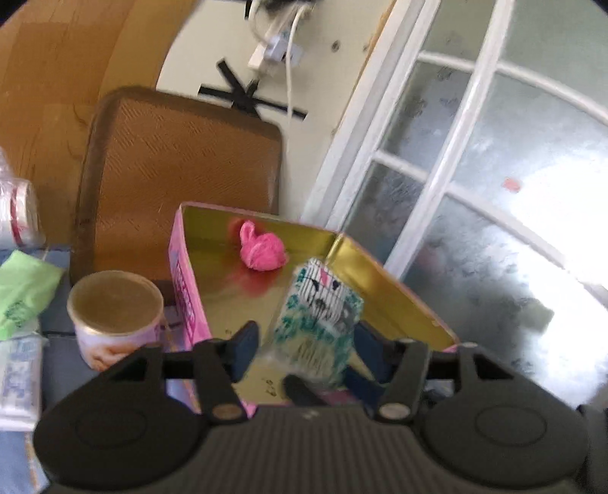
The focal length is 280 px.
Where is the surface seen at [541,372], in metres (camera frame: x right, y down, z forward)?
(0.384, 0.187, 0.325)

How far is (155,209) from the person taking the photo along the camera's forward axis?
0.36 m

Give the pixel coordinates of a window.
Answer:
(494, 190)

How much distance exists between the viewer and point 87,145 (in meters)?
0.27

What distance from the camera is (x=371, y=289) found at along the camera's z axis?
454mm

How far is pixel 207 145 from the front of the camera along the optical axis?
1.274ft

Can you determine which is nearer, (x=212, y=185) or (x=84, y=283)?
(x=84, y=283)

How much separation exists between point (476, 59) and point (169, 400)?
65.3 cm

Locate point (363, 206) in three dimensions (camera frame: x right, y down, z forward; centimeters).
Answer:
(11.7, -11.9, 61.1)

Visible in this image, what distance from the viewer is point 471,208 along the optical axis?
41.5 centimetres

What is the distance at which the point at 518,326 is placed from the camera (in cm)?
36.1

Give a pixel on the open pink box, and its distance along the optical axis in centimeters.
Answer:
[190,304], 21.5 centimeters

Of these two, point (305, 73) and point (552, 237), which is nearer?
point (552, 237)

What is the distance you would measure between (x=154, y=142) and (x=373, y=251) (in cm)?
46.3

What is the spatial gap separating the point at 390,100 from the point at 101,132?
549 mm

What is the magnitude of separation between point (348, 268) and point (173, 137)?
359mm

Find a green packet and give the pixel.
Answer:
(23, 296)

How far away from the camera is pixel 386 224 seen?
0.57m

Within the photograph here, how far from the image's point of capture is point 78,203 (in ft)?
0.94

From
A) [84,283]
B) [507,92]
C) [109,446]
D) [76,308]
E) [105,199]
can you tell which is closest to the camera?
[109,446]

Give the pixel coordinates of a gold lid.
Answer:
(114, 315)

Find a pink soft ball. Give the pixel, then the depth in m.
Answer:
[262,251], 0.390 m
